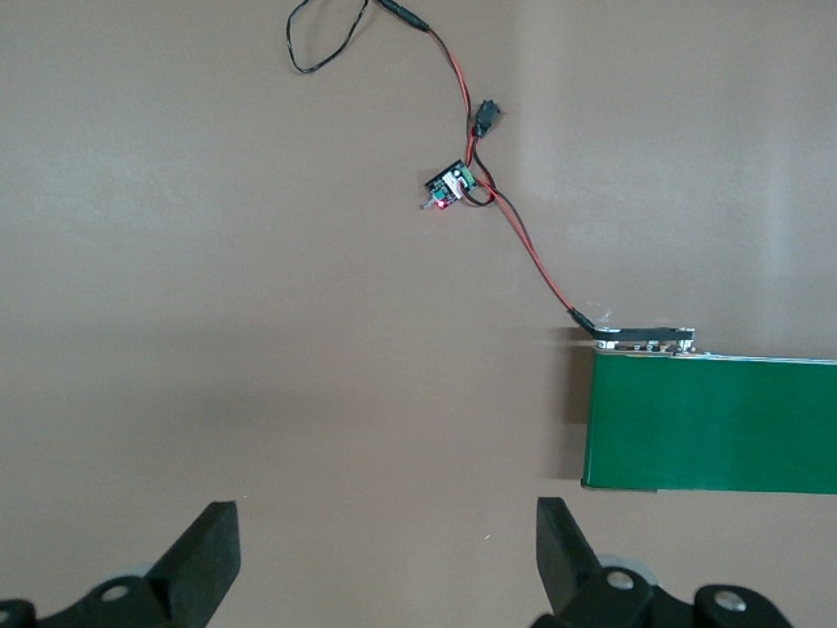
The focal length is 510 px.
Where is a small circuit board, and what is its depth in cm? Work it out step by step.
Pixel: (449, 186)
Edges: (423, 204), (470, 171)
Size in the image = √((470 − 423)² + (204 − 171)²) = 57 px
True size ≈ 6.4 cm
Depth = focal length × true size / size in the image = 510 × 6.4 / 57 = 57.3 cm
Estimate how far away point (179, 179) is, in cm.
57.1
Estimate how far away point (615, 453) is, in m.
0.551
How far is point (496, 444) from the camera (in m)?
0.618
